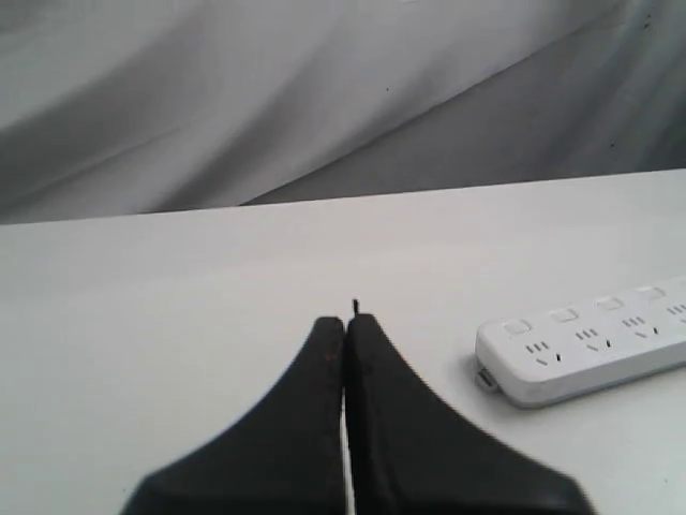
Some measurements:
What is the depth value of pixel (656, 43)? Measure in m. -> 0.865 meters
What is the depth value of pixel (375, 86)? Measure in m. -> 0.667 meters
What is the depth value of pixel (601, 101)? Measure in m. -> 0.893 meters
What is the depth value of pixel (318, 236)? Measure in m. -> 0.459 meters
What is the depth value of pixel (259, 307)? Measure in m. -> 0.372 meters
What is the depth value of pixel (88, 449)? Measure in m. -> 0.271 meters
